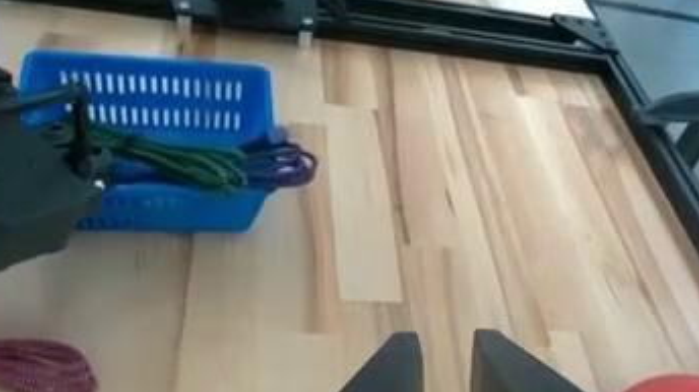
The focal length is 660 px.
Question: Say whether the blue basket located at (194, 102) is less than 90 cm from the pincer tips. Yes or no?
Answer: yes

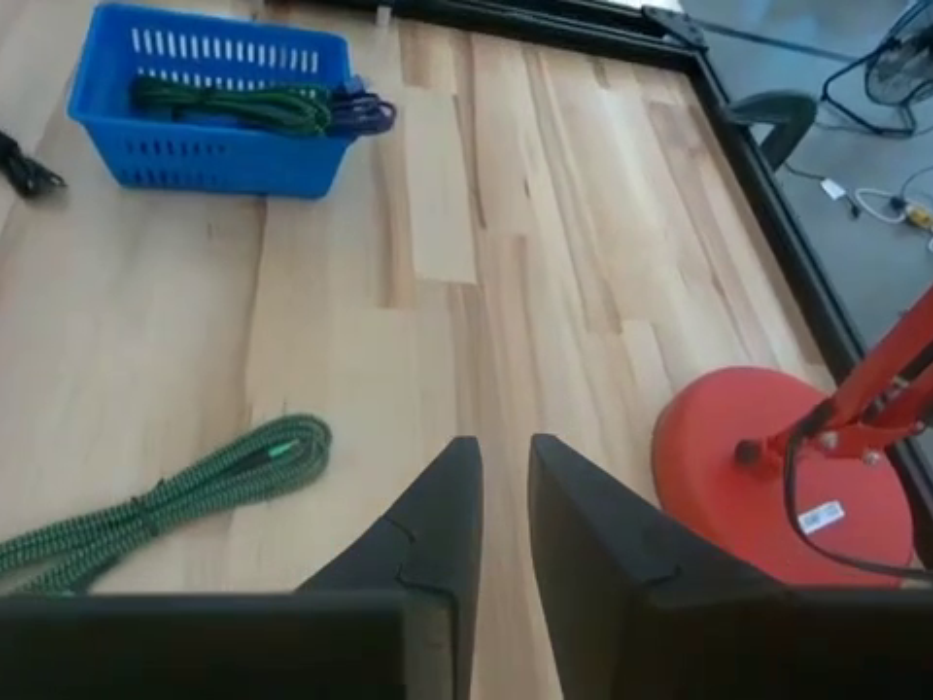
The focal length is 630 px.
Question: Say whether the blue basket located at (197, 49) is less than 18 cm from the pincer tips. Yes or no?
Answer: no

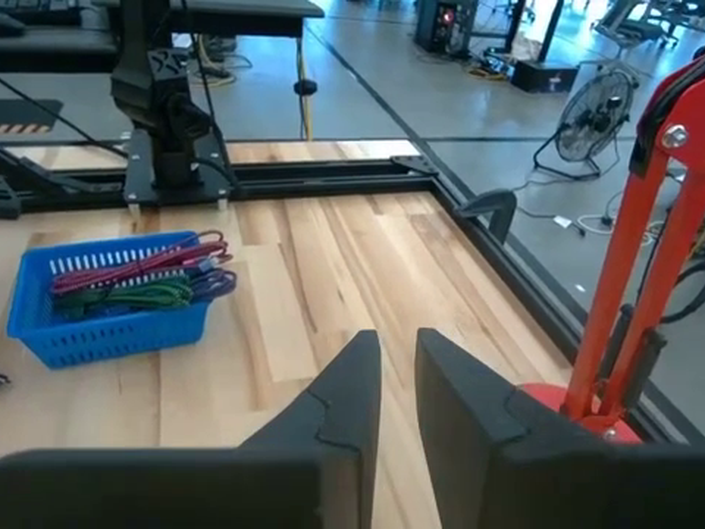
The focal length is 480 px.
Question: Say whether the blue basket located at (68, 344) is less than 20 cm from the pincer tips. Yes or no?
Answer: no

